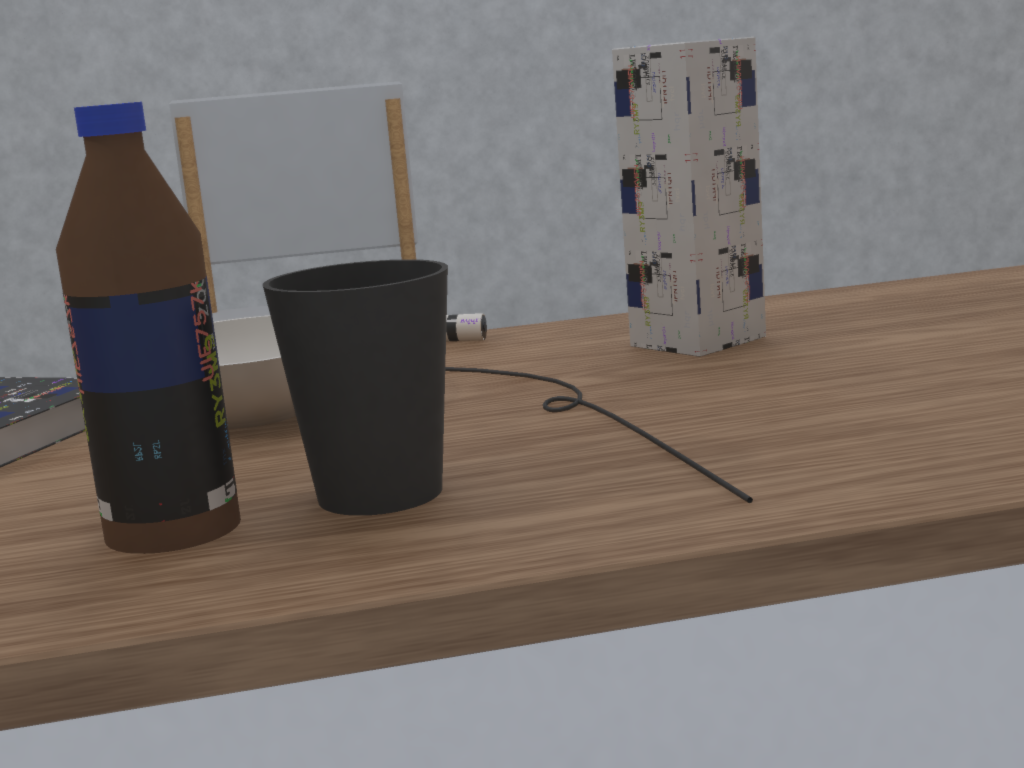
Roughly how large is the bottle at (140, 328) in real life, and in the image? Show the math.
True size: about 20.5 cm
Opposite edges: (108, 104), (173, 550)
Size in the image = sqrt((173 - 108)^2 + (550 - 104)^2) = 451 px
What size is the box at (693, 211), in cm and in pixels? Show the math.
True size: about 21.1 cm
Opposite edges: (683, 42), (702, 355)
Size in the image = sqrt((702 - 683)^2 + (355 - 42)^2) = 314 px
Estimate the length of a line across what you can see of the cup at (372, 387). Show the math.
True size: about 7.4 cm
Opposite edges: (291, 395), (444, 381)
Size in the image = sqrt((444 - 291)^2 + (395 - 381)^2) = 154 px
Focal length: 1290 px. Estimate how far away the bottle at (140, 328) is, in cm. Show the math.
Distance from the camera = focal length * true size / size in the image = 1290 * 20.5 / 451 = 58.6 cm
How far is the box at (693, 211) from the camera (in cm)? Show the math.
Distance from the camera = focal length * true size / size in the image = 1290 * 21.1 / 314 = 86.7 cm
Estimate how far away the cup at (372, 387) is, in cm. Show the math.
Distance from the camera = focal length * true size / size in the image = 1290 * 7.4 / 154 = 62.0 cm
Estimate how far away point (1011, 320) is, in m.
0.927
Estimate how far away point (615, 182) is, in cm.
391.2
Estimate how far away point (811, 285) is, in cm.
405.6
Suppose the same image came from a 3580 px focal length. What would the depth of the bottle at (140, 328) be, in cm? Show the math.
Distance from the camera = focal length * true size / size in the image = 3580 * 20.5 / 451 = 162.7 cm
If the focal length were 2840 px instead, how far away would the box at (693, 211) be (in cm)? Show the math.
Distance from the camera = focal length * true size / size in the image = 2840 * 21.1 / 314 = 190.8 cm
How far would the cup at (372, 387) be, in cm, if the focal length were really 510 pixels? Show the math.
Distance from the camera = focal length * true size / size in the image = 510 * 7.4 / 154 = 24.5 cm
